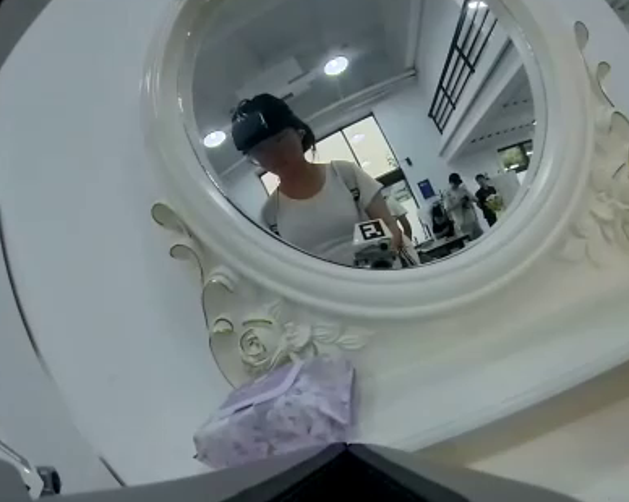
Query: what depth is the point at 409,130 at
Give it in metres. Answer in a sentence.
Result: The point at 409,130 lies at roughly 4.576 m from the camera.
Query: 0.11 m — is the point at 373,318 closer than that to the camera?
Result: No.
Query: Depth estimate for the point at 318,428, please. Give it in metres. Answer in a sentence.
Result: Measured from the camera, the point at 318,428 is 0.157 m away.
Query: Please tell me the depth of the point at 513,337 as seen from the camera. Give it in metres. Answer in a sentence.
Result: The distance from the camera to the point at 513,337 is 0.195 m.
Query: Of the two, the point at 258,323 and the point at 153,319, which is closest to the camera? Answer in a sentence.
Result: The point at 258,323 and the point at 153,319 differ in depth, and the closer of them is the point at 258,323.
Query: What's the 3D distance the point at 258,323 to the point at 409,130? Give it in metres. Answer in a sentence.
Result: The actual distance between the point at 258,323 and the point at 409,130 is close to 5.298 m.
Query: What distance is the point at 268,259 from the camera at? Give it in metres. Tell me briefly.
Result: The point at 268,259 sits 0.268 m from the camera.
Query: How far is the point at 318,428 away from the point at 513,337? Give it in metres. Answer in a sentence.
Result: The 3D distance between the point at 318,428 and the point at 513,337 comes to 0.220 m.
